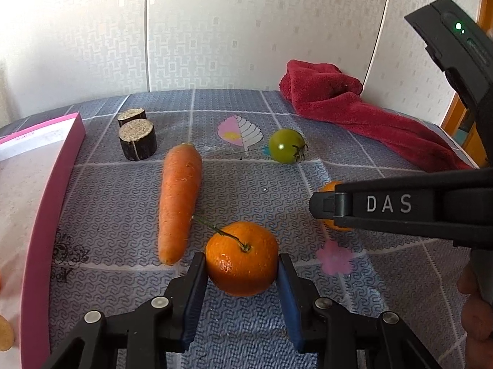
The tangerine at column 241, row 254 is the target; the vertical direction the green tomato at column 289, row 147 needs to travel in the image is down.
toward the green tomato at column 289, row 147, the camera-relative depth direction for the tangerine: farther
